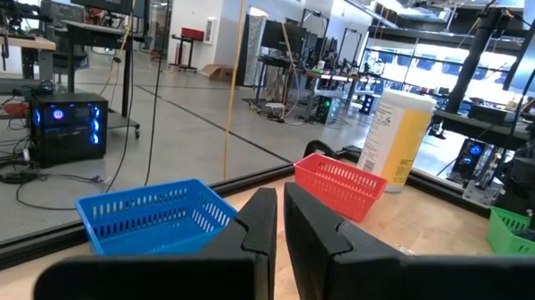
Question: Where is the blue bin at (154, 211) relative to my fingertips, in my own frame? Reply in plain English.
Answer: Relative to the jaws and in their own frame, the blue bin is 0.133m left, 0.154m down and 0.218m forward.

